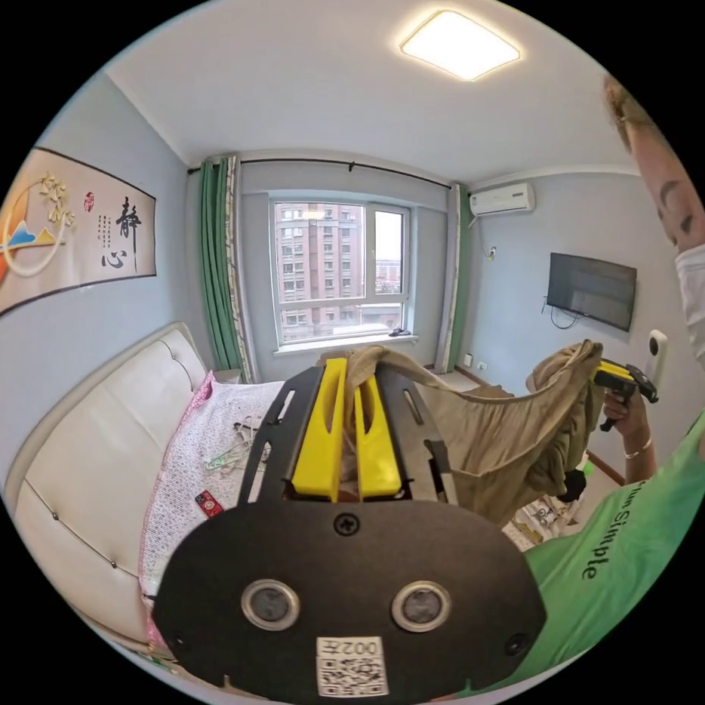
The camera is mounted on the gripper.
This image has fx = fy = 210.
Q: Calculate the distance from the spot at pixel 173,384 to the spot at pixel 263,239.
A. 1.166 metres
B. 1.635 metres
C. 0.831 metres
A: B.
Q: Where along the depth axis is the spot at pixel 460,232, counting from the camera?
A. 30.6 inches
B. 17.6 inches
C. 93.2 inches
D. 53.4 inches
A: C.
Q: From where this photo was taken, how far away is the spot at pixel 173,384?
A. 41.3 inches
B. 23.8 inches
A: A.
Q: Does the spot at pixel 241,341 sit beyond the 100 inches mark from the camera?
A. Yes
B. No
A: B.
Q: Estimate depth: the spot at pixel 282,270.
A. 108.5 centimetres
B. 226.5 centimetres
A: B.
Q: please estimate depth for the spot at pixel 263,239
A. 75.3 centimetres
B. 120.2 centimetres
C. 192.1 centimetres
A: C.
